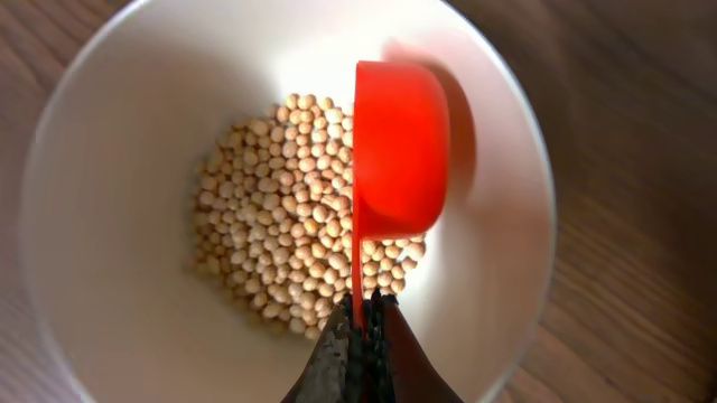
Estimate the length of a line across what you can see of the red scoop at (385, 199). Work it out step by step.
Physical size ≈ 2.8 cm
Opposite edges: (352, 199), (444, 199)
Size in pixels = 444 − 352 = 92 px
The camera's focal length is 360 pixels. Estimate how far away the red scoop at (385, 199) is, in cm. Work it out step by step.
Distance = focal length × physical size ÷ size in pixels = 360 × 2.8 ÷ 92 = 11.0 cm
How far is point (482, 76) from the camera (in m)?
0.112
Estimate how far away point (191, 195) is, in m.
0.172
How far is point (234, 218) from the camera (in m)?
0.172
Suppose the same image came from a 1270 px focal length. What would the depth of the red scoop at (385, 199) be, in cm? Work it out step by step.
Distance = focal length × physical size ÷ size in pixels = 1270 × 2.8 ÷ 92 = 38.7 cm
